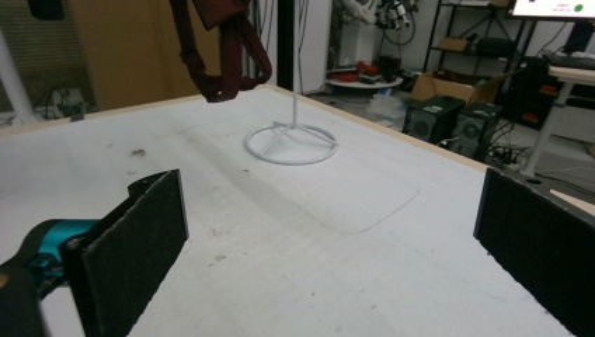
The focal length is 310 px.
The point at column 149, row 257 lies at roughly 0.07 meters from the camera.
The point at column 538, row 148 appears at a camera distance of 1.54 meters.
In this image, the depth of the point at column 494, row 21 is roughly 2.67 meters.
For the point at column 354, row 323 versus the point at column 373, row 44, closer to the camera is the point at column 354, row 323.
Of the point at column 169, row 180 and the point at column 569, row 183, the one nearer the lens is the point at column 169, row 180.
distance from the point at column 169, row 180 to the point at column 354, row 323 is roughly 0.18 meters
